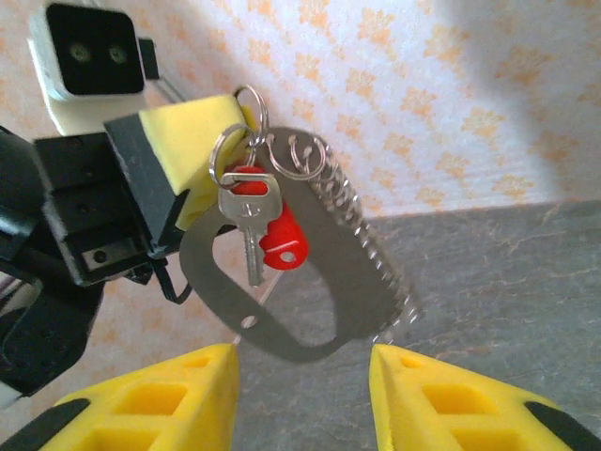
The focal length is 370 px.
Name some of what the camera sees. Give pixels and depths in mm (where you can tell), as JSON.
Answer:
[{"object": "silver key", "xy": [251, 226], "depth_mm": 137}, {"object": "flat oval keyring", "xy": [199, 268]}]

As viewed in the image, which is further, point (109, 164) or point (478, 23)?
point (478, 23)

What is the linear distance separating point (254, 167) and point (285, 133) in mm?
18

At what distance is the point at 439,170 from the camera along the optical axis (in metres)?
0.618

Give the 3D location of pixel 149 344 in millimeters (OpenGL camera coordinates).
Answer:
(-329, -259, -776)

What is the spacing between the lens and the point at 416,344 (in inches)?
20.42

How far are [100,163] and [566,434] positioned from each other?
188 millimetres

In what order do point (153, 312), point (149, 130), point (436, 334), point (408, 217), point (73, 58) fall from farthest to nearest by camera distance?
point (153, 312) > point (408, 217) > point (436, 334) > point (73, 58) > point (149, 130)

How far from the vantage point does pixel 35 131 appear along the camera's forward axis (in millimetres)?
666

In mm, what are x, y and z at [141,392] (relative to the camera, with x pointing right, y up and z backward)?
(-32, -33, -70)

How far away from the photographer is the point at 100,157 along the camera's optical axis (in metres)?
0.172

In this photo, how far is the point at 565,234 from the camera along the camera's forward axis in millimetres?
490

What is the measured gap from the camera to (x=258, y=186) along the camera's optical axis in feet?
0.445

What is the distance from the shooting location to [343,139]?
682 millimetres

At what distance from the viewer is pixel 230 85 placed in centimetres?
72.8

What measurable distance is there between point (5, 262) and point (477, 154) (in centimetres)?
57.1

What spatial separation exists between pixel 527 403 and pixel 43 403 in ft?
2.748

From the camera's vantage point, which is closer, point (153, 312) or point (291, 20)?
point (291, 20)
